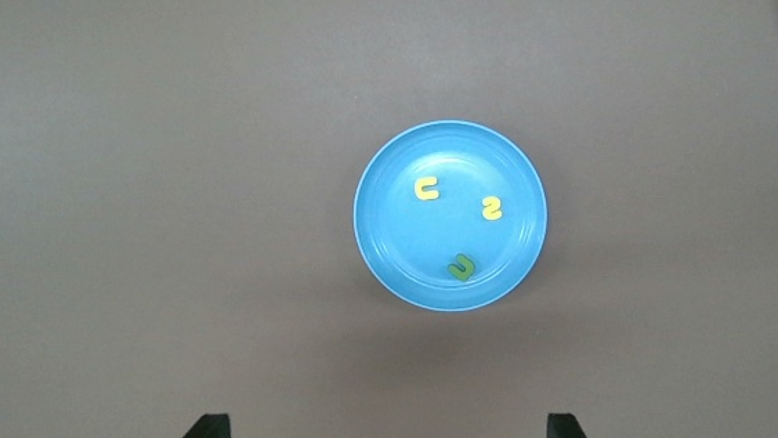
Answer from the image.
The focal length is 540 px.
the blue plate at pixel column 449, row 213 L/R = right
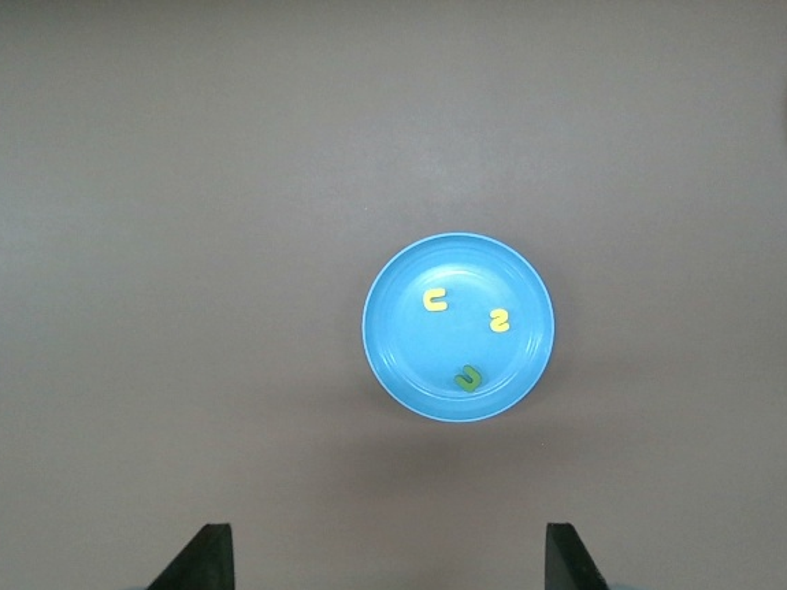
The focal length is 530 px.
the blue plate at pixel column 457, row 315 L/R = right
